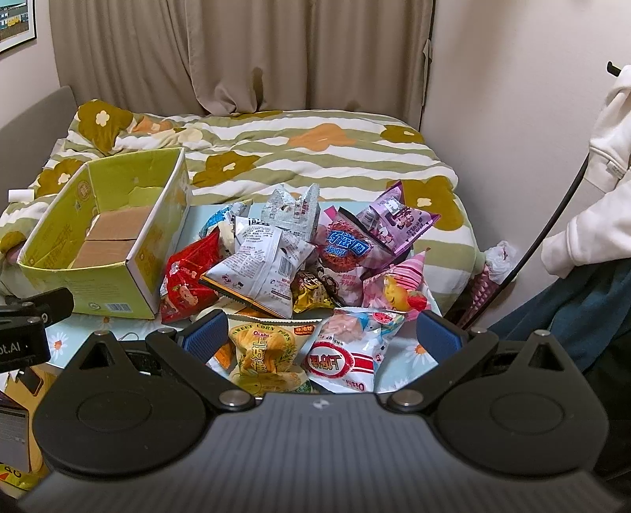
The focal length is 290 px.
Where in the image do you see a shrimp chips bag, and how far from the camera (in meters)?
(343, 354), 0.278 meters

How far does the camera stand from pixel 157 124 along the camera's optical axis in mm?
1138

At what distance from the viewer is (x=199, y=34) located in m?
1.006

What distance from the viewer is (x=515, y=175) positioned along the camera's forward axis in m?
0.724

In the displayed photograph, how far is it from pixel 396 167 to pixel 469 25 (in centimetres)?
67.8

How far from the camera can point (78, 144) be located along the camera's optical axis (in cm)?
95.5

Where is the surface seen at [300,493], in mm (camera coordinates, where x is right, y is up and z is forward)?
(-3, -38, 34)

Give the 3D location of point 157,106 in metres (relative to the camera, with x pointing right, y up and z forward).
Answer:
(-0.914, 0.802, 1.334)

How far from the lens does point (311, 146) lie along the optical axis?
104.0 centimetres

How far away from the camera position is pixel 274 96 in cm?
131.4

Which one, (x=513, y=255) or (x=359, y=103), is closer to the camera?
(x=513, y=255)

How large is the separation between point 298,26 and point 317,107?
18.19 inches

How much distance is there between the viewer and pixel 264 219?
38.5cm

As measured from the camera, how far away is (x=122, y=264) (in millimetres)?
283

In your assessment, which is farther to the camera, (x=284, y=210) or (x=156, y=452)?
(x=284, y=210)

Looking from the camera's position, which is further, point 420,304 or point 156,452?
point 420,304

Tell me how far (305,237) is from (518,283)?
2.416 ft

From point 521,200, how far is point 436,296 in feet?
1.284
